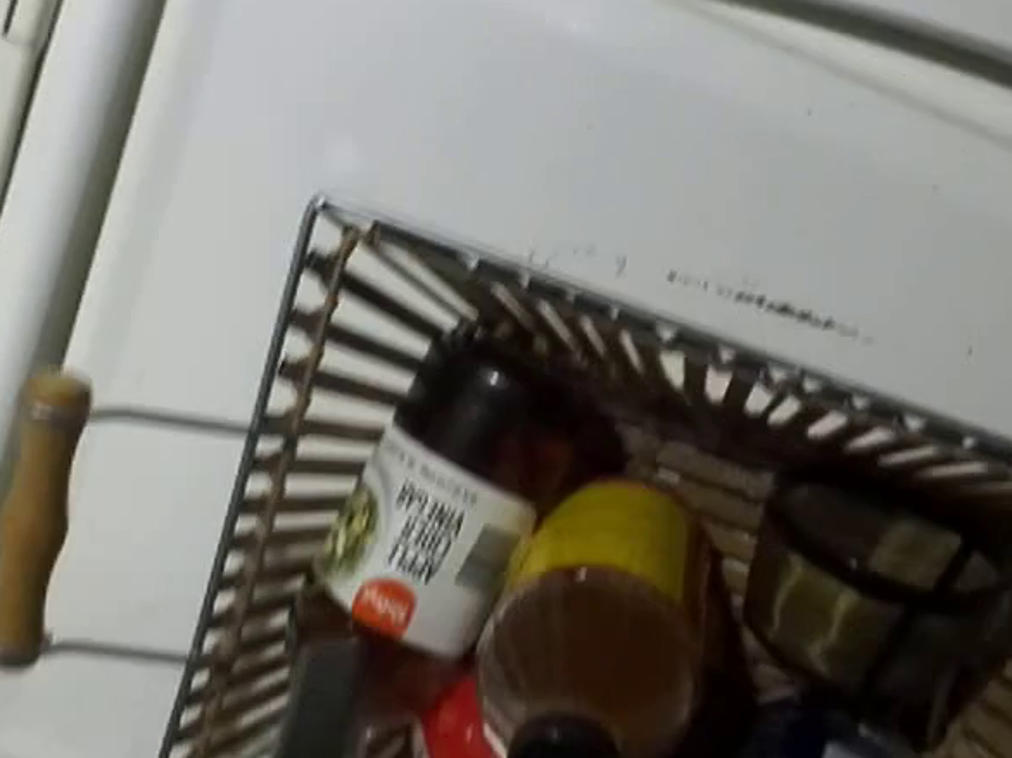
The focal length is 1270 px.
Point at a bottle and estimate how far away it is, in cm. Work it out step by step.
Pixel: (596, 631)
Opposite edges: (481, 649), (703, 654)
Span in pixels = √((703 - 481)² + (654 - 649)²) = 222 px
True span ≈ 6.6 cm
Depth = focal length × true span / span in pixels = 1270 × 6.6 / 222 = 37.8 cm
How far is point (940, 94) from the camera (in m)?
0.462
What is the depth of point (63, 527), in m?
0.568
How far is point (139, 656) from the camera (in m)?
0.585
